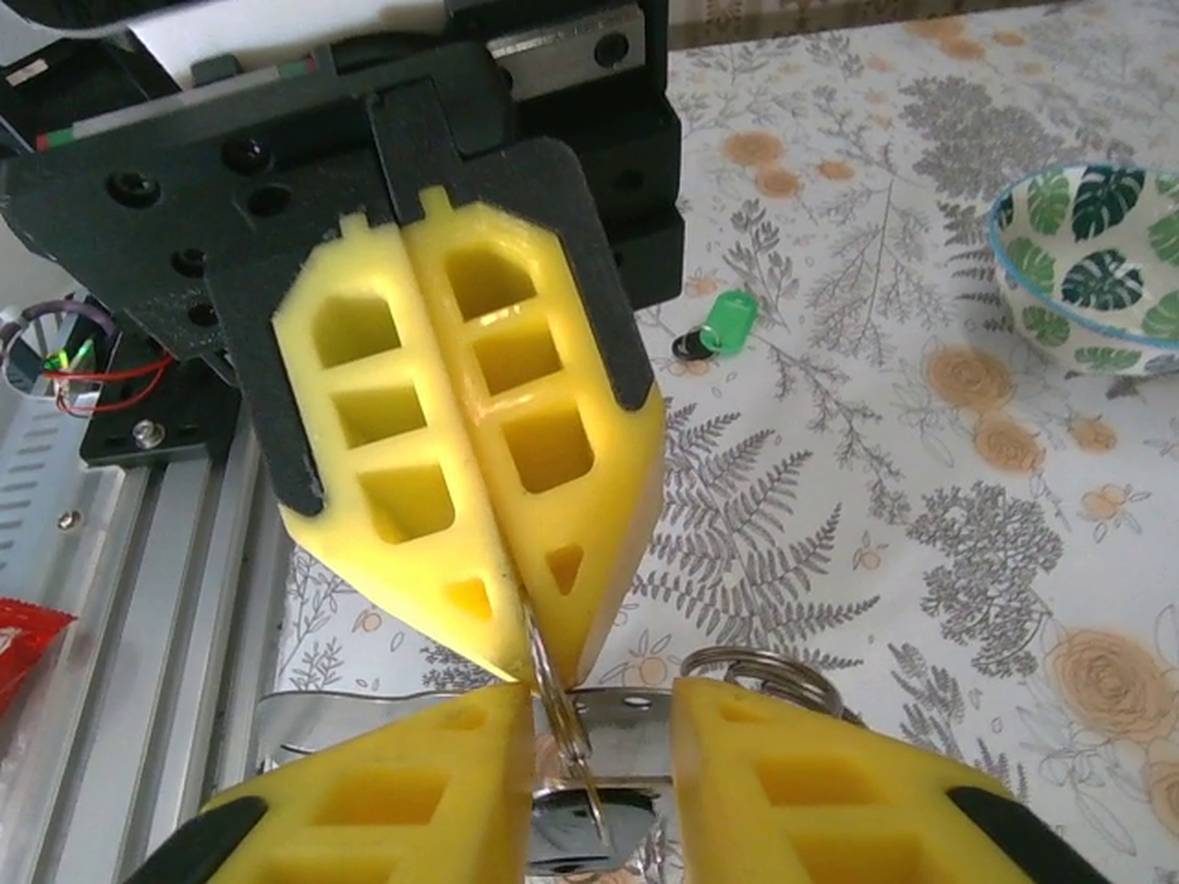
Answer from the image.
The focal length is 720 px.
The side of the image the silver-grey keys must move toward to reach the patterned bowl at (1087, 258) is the right.
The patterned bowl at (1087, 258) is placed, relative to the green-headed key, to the right in this shot.
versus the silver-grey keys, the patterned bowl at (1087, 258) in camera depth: farther
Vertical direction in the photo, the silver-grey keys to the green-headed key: up.
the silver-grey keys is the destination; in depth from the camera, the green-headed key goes closer
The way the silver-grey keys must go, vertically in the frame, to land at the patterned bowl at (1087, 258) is up.
